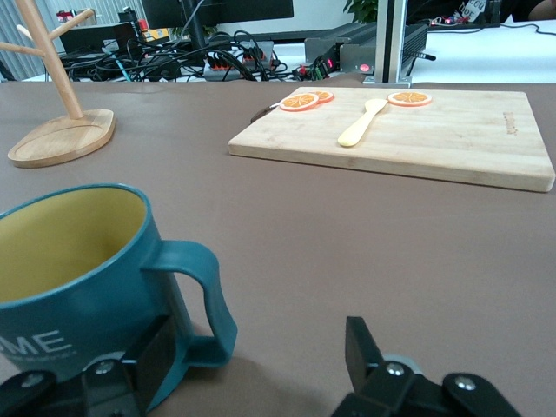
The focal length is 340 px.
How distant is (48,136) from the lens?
520 millimetres

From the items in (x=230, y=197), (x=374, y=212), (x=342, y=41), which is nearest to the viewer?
(x=374, y=212)

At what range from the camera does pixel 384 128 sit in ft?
1.300

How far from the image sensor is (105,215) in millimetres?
182

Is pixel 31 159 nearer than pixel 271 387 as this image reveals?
No

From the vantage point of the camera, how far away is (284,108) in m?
0.481

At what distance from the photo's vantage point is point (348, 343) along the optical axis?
146mm

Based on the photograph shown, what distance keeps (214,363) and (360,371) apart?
84 millimetres

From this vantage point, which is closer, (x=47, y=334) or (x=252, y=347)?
(x=47, y=334)

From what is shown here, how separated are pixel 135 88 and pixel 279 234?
26.37 inches

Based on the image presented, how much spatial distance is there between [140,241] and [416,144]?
0.308 meters

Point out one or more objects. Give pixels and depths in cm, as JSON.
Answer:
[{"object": "cup", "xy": [70, 261], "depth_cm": 18.9}]

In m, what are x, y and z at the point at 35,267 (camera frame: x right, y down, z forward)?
(-0.128, 0.029, 0.173)

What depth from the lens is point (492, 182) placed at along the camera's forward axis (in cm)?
30.3

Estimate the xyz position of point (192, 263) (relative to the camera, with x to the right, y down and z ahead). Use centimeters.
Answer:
(-3.6, 2.1, 13.8)

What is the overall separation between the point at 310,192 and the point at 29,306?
0.249 meters

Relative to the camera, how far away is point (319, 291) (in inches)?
8.89

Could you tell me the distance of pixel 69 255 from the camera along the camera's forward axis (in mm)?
187
